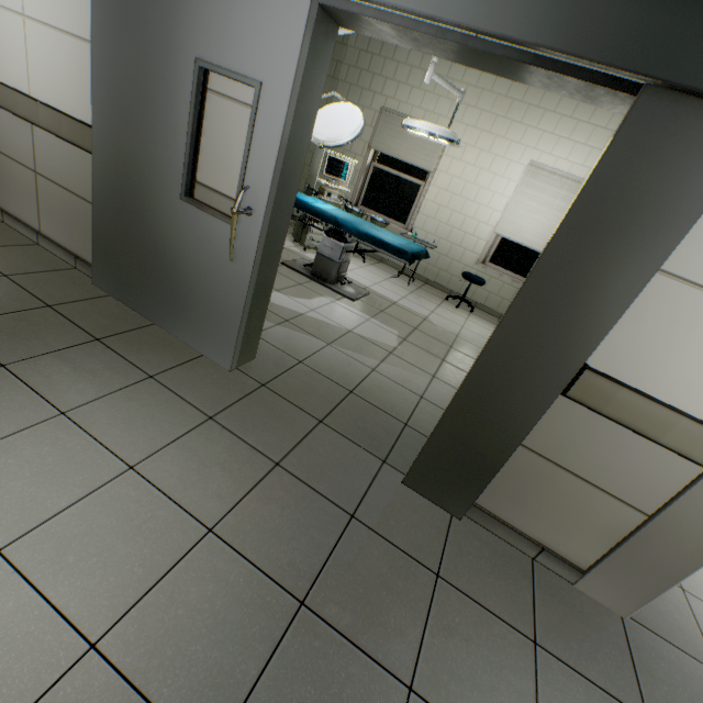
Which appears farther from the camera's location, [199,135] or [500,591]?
[199,135]

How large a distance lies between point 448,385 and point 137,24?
11.3ft

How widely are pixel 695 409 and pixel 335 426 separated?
185 cm

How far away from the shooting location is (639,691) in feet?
5.28

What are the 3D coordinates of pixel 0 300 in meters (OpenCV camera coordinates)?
(-2.34, -0.34, 2.34)

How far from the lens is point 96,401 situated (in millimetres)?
1927

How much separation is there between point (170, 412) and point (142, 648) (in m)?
1.13

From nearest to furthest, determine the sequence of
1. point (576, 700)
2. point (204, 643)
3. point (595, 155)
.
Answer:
point (204, 643) → point (576, 700) → point (595, 155)

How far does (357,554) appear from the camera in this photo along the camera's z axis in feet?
5.58

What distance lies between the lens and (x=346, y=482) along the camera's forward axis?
2.04 meters

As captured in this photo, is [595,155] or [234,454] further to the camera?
[595,155]

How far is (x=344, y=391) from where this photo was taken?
2.81 meters

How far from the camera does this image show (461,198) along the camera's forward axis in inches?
240

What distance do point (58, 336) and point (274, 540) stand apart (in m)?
1.90

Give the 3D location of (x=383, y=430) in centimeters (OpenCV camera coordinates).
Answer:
(24, 58, 257)

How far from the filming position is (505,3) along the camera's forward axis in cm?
126

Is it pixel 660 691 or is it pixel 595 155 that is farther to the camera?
pixel 595 155

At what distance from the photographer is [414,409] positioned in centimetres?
295

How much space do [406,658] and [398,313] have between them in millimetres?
3844

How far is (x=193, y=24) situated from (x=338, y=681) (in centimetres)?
304

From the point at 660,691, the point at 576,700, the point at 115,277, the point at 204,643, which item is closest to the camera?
the point at 204,643

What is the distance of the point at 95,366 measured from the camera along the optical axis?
214 cm

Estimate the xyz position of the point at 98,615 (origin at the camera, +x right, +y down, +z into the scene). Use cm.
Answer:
(-86, 90, 120)
